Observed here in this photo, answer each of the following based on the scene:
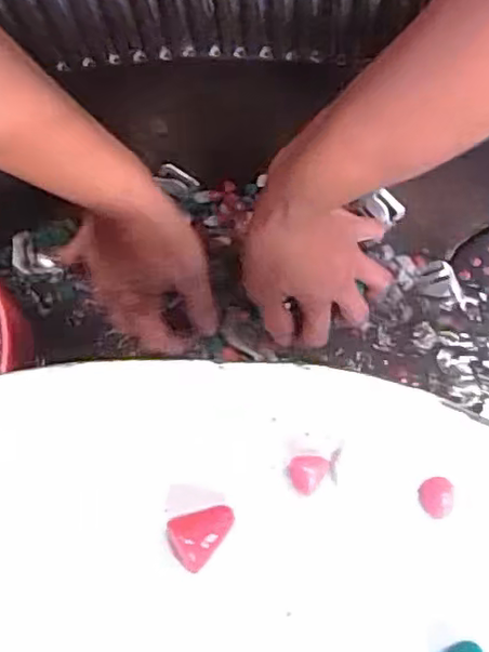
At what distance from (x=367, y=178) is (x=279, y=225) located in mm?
79

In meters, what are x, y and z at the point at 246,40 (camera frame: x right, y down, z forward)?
(0.001, -0.163, 0.368)

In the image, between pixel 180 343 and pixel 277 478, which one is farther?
pixel 180 343

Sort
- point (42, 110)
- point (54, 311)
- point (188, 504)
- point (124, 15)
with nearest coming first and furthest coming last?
point (188, 504) < point (42, 110) < point (124, 15) < point (54, 311)

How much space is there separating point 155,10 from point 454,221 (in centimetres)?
24.9

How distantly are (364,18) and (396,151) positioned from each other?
9.7cm

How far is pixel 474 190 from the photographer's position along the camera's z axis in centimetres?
45.2

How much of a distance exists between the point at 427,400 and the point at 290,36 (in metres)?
0.254

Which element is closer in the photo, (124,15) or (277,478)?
(277,478)

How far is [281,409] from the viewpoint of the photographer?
18.7cm

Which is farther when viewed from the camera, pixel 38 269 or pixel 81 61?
pixel 38 269

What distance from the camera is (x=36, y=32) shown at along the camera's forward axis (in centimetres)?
36.1

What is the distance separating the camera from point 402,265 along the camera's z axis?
0.481 m

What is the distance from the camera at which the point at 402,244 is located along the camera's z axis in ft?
1.581

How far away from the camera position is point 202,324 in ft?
1.482

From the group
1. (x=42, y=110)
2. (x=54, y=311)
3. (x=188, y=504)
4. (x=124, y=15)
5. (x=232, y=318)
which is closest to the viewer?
(x=188, y=504)

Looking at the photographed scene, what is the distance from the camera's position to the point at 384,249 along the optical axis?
1.579 feet

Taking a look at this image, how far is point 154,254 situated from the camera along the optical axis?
39.2 cm

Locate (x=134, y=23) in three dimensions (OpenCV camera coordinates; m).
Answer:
(-0.060, -0.165, 0.358)

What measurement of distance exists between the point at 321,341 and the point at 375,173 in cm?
16.8

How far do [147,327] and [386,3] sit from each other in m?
0.249

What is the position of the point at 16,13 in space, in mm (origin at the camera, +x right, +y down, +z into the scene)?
(-117, -162, 345)

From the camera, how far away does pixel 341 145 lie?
313 millimetres
